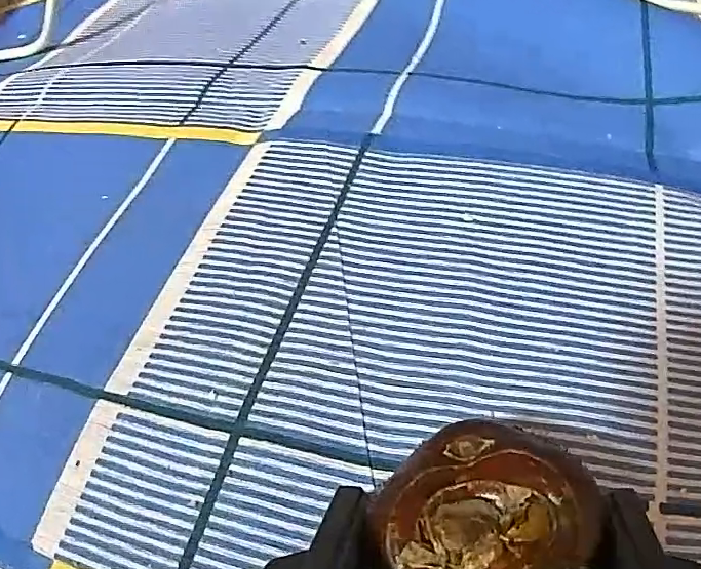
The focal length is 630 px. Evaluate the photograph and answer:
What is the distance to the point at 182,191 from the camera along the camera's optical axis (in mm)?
205

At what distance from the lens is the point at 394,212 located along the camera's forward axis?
0.604 ft

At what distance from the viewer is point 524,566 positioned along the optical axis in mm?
90

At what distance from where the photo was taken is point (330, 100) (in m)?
0.228

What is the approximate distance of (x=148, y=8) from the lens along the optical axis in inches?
12.96

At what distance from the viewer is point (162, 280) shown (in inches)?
7.00

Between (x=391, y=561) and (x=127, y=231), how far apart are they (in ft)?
0.463

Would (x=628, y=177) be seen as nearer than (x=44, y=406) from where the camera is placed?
No

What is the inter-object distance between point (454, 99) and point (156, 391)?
0.142m

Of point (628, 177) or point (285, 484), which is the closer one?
point (285, 484)

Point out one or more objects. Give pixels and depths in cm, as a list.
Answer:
- dark brown fruit (483,539): 9.4 cm
- tabletop (499,256): 16.8 cm

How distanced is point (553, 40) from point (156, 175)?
0.160 m

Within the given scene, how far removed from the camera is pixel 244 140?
0.218 m

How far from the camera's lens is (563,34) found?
0.231m

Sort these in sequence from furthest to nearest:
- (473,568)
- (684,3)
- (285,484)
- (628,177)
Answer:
(684,3) → (628,177) → (285,484) → (473,568)

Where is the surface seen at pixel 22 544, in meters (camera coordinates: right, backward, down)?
(-0.081, -0.126, 0.057)

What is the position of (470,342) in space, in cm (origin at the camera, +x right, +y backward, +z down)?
(2.9, -14.9, 1.4)

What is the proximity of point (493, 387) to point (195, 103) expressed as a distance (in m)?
0.170
